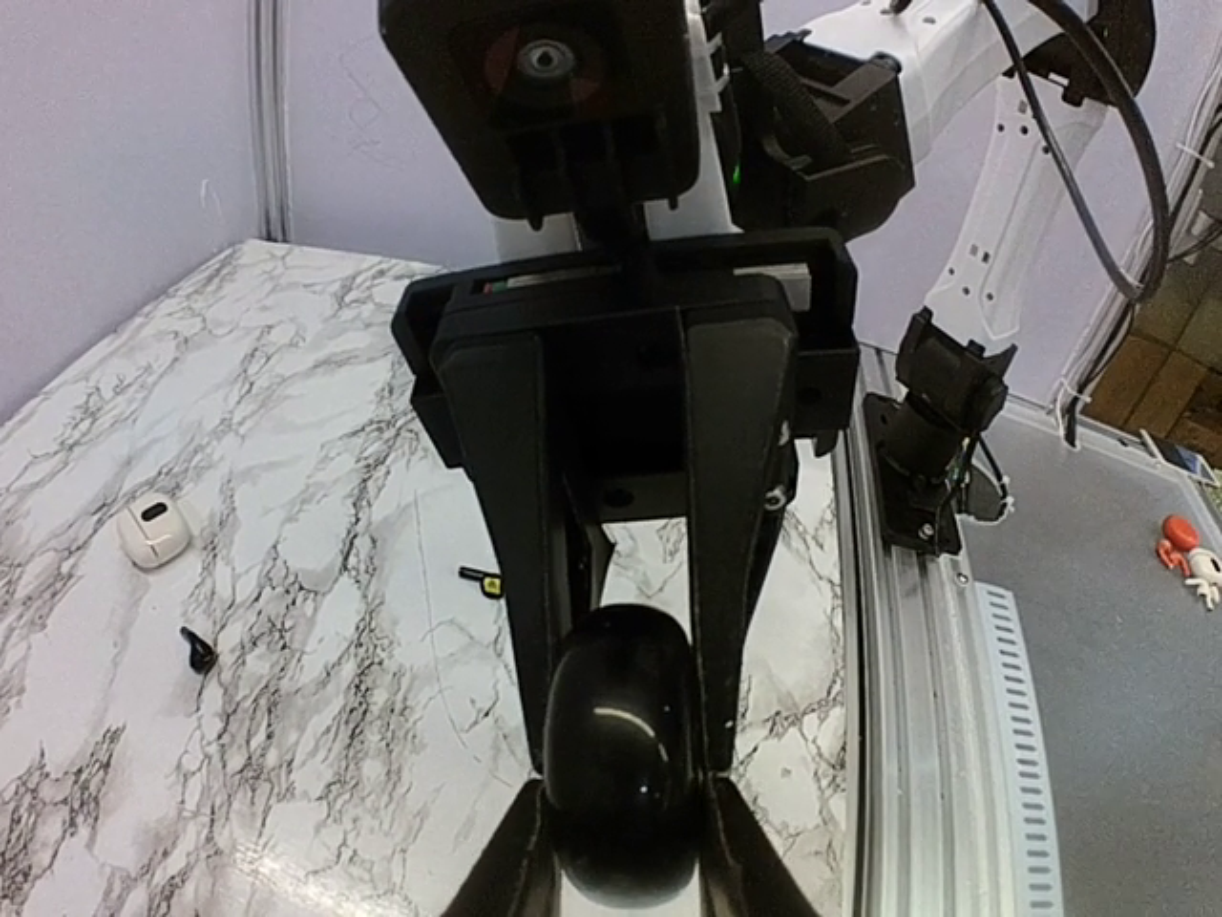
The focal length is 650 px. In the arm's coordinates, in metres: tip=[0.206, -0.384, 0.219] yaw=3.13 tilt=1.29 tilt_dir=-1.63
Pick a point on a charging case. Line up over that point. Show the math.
Charging case: at (615, 736)
Going straight down, the gripper lands at: (628, 807)
Offset right in the image ≈ -0.006 m
Offset up in the image ≈ 0.001 m
Image right, in the arm's axes = (cos(yaw), sin(yaw)) = (cos(3.13), sin(3.13)) = (-1.000, 0.012)
Image up, in the arm's axes = (-sin(yaw), cos(yaw)) = (-0.012, -1.000)
Move = offset right × image right + offset up × image up = -0.006 × (-1.000, 0.012) + 0.001 × (-0.012, -1.000) = (0.006, -0.001) m
Target = tip + move = (0.206, -0.384) + (0.006, -0.001) = (0.212, -0.385) m
Distance to move = √(0.006² + (-0.001)²) = 0.006 m
Lined up already (within 0.02 m)? 0.006 < 0.02, so yes
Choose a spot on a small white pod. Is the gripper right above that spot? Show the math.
Small white pod: at (153, 532)
Going straight down, the gripper lands at: (628, 807)
Offset right in the image ≈ -0.266 m
Offset up in the image ≈ 0.186 m
Image right, in the arm's axes = (cos(yaw), sin(yaw)) = (cos(3.13), sin(3.13)) = (-1.000, 0.012)
Image up, in the arm's axes = (-sin(yaw), cos(yaw)) = (-0.012, -1.000)
Move = offset right × image right + offset up × image up = -0.266 × (-1.000, 0.012) + 0.186 × (-0.012, -1.000) = (0.264, -0.189) m
Target = tip + move = (0.206, -0.384) + (0.264, -0.189) = (0.470, -0.573) m
Distance to move = √(0.264² + (-0.189)²) = 0.325 m
Lined up (within 0.02 m)? 0.325 ≥ 0.02, so no
